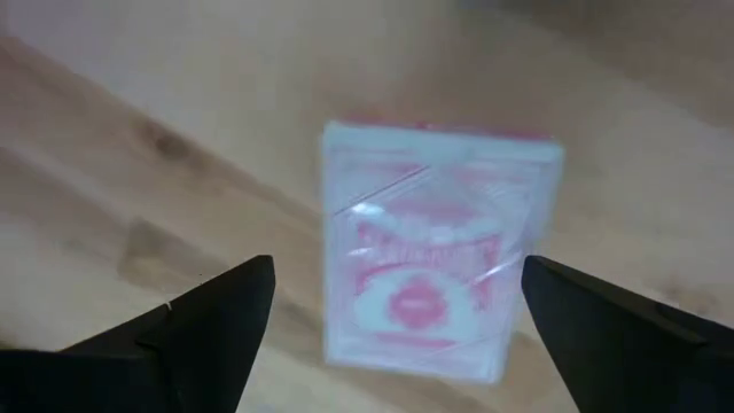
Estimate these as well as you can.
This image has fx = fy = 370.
How far does the surface at <686, 75> lie from the point of view of this shot? Tell me briefly.
10.0 cm or so.
For this image, determine the depth of the surface at <455, 303>. Tell me briefly.
Depth: 12.1 cm.
Which one is more in the foreground, the surface at <692, 197> or the surface at <137, 171>? Tell me briefly.
The surface at <692, 197>, it seems.
Distance of the surface at <405, 146> from the lens? Tell me briefly.
10.1 cm from the camera.
For the log: distance between the surface at <692, 197> and the surface at <211, 160>? Tell me briefly.
Estimated: 15.8 cm.
Roughly how far is the surface at <137, 171> from the surface at <686, 75> in the actual scene? Tell me briefly.
approx 17.8 cm
Looking at this photo, is the surface at <211, 160> farther from the camera than the surface at <529, 363>?
no
How far are the surface at <405, 146> and the surface at <529, 363> from each other? Tell me briefly.
I'd say 11.3 cm.
